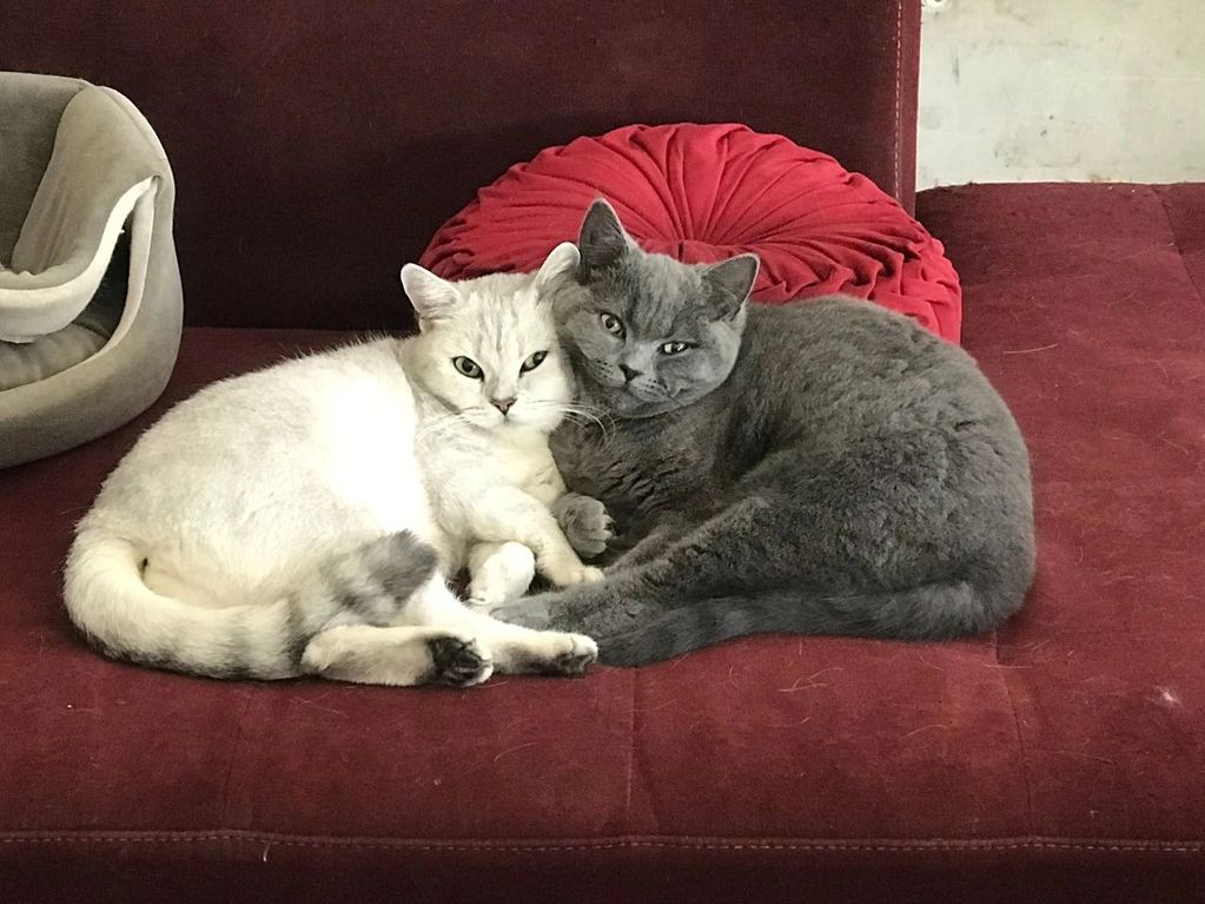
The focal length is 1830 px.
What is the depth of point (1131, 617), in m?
1.202
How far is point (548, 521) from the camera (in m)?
1.322
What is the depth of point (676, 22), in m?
1.585
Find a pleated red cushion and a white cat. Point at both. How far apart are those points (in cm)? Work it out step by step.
Pleated red cushion: pixel (715, 218), depth ≈ 152.6 cm
White cat: pixel (350, 507), depth ≈ 122.9 cm
Difference across the image ≈ 35.0 cm
Depth difference = 152.6 − 122.9 = 29.7 cm
Total distance = √(difference across the image² + depth difference²) = √(35.0² + 29.7²) = 45.9 cm
